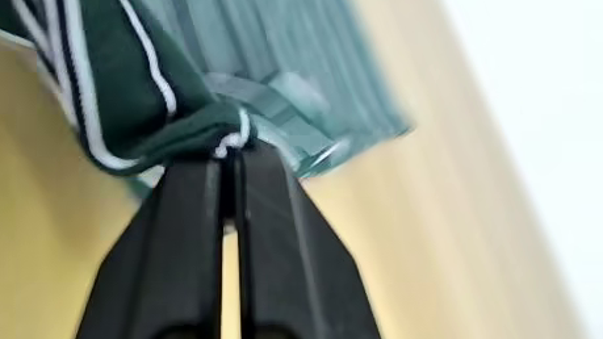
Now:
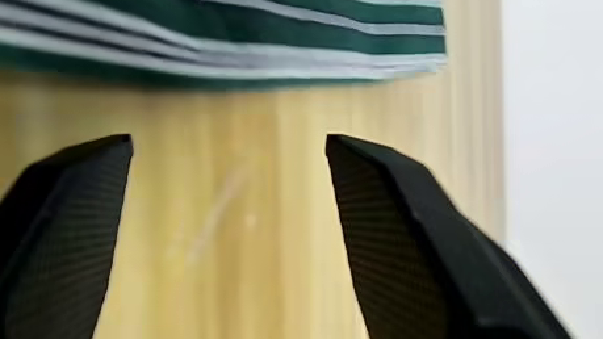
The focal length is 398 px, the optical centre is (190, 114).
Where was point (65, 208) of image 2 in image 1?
on the gripper
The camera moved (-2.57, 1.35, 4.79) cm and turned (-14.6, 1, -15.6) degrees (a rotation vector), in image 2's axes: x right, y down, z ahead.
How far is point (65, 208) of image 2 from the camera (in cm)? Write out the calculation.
In image 1: it moves with the camera, so can't triangulate
Depth by eye ≈ 6.5 cm
